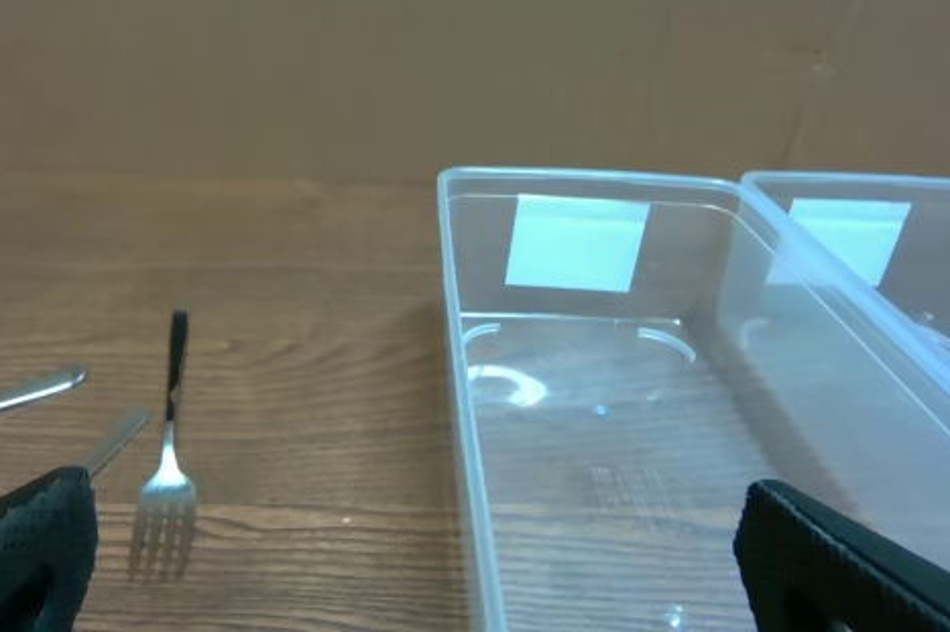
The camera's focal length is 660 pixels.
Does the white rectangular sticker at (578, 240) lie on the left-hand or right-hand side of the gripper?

right

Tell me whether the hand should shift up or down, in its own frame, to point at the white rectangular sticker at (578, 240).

down

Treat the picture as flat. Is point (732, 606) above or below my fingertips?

below

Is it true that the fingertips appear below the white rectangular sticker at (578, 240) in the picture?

yes

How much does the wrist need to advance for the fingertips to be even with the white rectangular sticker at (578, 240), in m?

0.304

